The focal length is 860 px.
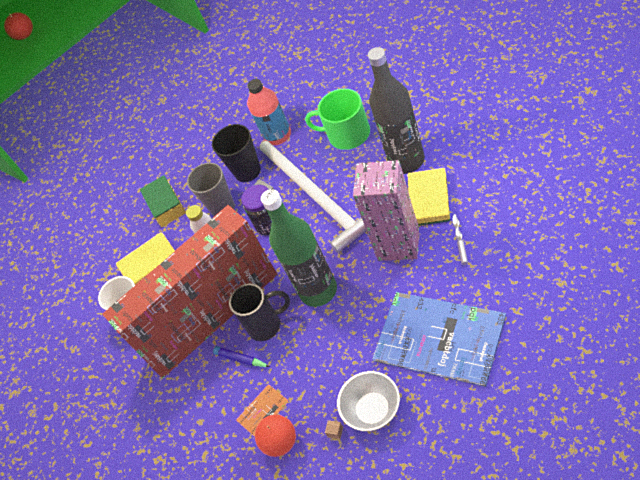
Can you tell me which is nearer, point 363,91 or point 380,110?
point 380,110

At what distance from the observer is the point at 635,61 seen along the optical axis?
175.4cm

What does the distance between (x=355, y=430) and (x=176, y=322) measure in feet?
1.236

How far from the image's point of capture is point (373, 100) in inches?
63.12

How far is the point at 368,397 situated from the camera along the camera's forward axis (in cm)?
149.4

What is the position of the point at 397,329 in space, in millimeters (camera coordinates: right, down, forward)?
(139, 160, 1546)

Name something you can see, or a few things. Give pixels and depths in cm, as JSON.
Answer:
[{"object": "cup", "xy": [242, 160], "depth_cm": 177.8}]

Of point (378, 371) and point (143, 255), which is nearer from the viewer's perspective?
point (378, 371)

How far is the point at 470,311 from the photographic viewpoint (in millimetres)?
1528

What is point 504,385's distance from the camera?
144.6 centimetres

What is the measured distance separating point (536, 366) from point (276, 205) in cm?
51.2

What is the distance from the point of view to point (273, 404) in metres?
1.537

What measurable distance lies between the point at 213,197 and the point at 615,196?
30.40 inches

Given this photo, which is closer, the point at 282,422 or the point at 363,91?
the point at 282,422

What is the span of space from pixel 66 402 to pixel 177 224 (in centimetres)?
42.8

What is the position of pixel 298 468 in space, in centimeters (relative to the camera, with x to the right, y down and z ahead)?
(-3.6, 38.6, 146.0)

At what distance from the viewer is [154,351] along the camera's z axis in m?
1.568

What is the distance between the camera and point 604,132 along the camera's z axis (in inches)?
66.02
